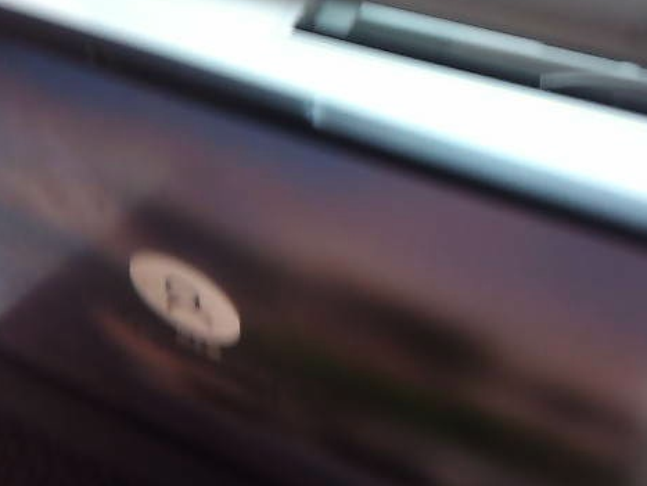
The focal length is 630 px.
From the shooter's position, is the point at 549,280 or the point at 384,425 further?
the point at 384,425

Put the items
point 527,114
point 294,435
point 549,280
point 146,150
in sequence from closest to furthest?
point 549,280
point 146,150
point 294,435
point 527,114

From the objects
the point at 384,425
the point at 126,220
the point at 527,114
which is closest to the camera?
the point at 126,220

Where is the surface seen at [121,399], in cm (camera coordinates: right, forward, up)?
(-9.7, 30.8, -7.5)

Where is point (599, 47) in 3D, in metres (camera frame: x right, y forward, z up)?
(0.222, 0.502, 0.157)

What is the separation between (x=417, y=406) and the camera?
0.172 metres

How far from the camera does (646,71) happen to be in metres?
0.481

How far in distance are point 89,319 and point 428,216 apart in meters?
0.170

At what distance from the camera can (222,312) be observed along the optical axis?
18.5 centimetres

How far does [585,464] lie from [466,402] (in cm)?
3.3

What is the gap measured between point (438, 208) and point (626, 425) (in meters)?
0.068

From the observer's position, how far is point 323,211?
127mm

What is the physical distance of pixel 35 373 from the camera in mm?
344

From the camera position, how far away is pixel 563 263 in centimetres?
10.7

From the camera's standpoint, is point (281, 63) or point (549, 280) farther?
point (281, 63)

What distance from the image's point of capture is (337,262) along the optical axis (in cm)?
13.8

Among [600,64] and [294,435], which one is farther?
[600,64]

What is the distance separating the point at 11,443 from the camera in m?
0.332

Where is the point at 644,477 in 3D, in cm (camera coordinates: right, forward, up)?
(7.6, 14.6, -5.6)

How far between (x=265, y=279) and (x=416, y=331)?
40 mm

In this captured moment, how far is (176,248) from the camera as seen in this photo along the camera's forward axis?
16.8 centimetres

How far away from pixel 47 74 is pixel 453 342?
0.105 m

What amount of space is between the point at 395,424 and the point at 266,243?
3.05 inches
